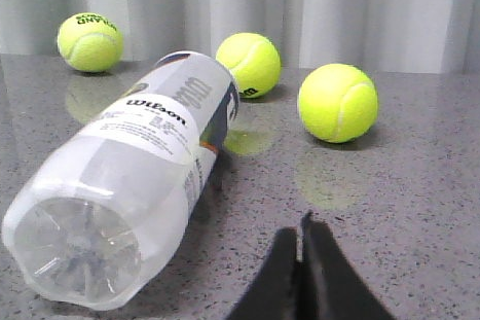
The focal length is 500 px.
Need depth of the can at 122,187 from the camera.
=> around 219 mm
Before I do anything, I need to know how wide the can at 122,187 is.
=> around 73 mm
